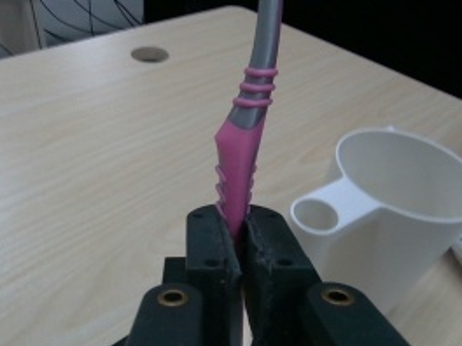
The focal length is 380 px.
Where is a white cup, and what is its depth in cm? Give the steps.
Pixel: (377, 222)
Edges: (331, 166), (437, 258)
Apparent span = sqrt((437 - 331)^2 + (258 - 166)^2) = 140 px
Actual span ≈ 7.1 cm
Distance from the camera = focal length * actual span / apparent span = 380 * 7.1 / 140 = 19.3 cm
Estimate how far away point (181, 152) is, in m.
0.347
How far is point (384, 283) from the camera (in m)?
0.207
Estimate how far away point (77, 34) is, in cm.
171.8
